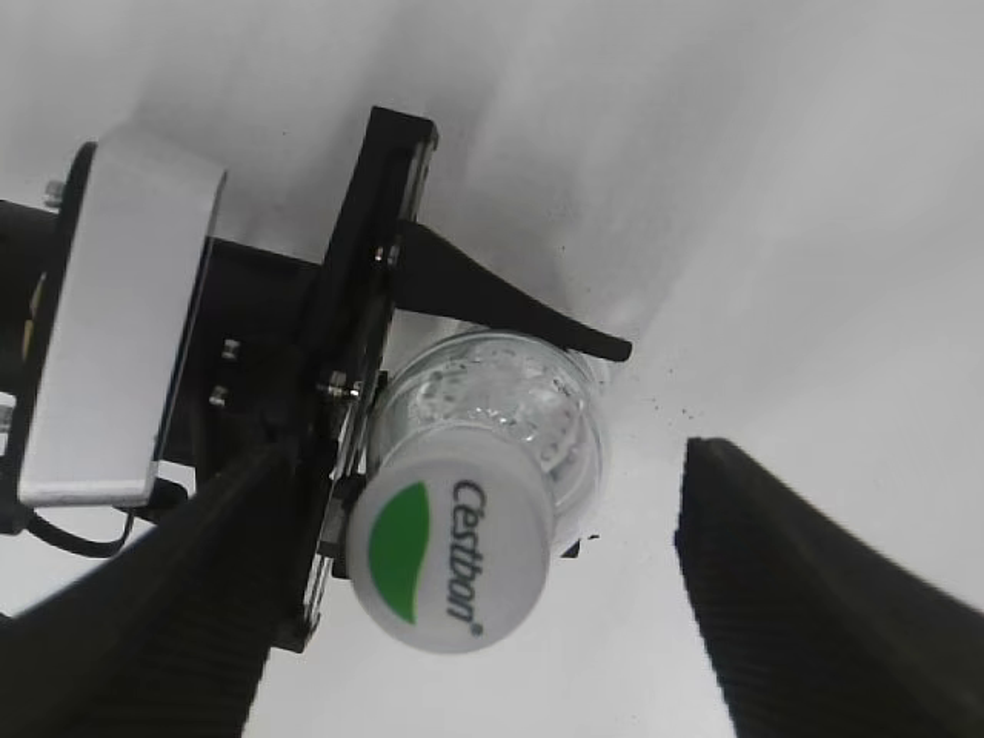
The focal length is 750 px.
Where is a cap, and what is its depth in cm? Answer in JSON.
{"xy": [452, 521], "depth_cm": 10.8}
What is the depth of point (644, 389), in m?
0.28
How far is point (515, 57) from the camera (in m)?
0.26
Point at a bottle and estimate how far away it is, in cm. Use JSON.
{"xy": [486, 449], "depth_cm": 11.3}
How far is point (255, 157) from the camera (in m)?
0.28
